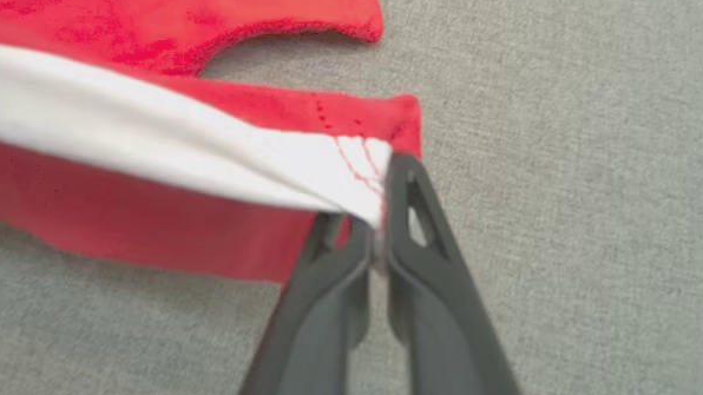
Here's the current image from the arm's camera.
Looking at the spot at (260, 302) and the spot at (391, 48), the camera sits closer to the spot at (260, 302).
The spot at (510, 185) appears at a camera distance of 0.232 m.
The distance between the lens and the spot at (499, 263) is 0.220 m.
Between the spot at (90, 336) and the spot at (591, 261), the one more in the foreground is the spot at (90, 336).
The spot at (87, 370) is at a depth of 0.191 m.
